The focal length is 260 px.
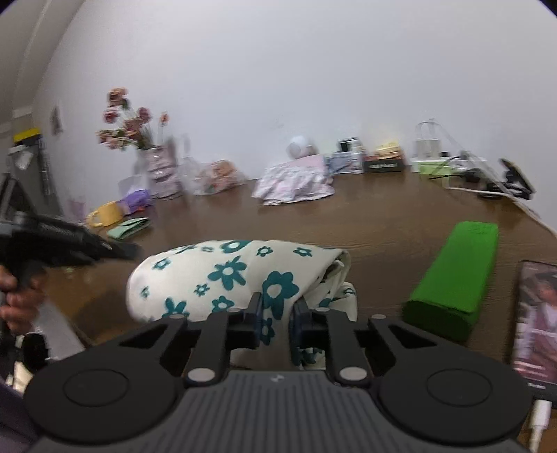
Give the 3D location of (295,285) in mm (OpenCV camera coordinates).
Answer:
(7, 23, 129)

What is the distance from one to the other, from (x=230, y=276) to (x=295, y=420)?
0.109 meters

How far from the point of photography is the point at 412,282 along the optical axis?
0.235 metres

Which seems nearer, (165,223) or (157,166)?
(165,223)

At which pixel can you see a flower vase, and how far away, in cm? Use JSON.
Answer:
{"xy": [160, 170], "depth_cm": 106.4}

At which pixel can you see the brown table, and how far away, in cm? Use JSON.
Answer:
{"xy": [383, 226], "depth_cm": 35.9}

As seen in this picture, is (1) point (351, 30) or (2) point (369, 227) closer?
(2) point (369, 227)

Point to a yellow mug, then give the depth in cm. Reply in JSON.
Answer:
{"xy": [106, 213], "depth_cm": 85.2}

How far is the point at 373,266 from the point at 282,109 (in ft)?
2.323

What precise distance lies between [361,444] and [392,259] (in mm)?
271

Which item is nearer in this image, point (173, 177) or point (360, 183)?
point (360, 183)

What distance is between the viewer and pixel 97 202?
5.390 feet

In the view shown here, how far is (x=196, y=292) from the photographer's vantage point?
0.489 feet

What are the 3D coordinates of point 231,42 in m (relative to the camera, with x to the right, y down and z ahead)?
(-0.184, -0.729, 0.743)

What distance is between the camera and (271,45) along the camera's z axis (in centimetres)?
70.1

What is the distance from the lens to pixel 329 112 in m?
0.744

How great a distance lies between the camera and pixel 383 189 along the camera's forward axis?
52.8cm

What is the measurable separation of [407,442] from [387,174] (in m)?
0.715

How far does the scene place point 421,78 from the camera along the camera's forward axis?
0.588m

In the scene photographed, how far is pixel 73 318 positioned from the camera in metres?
0.284

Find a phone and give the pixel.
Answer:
(538,313)

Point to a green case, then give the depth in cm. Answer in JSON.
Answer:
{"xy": [456, 278], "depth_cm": 17.9}
